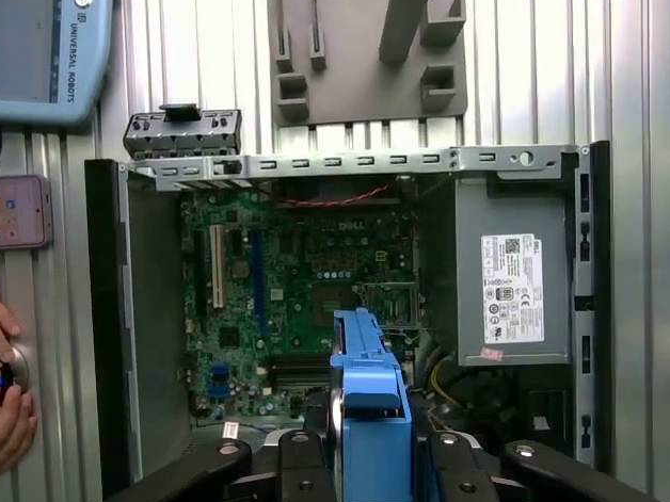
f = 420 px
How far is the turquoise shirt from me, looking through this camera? No turquoise shirt in view, so I can't say.
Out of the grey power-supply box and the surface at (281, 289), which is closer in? the grey power-supply box
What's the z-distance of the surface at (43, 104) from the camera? 42.7 centimetres
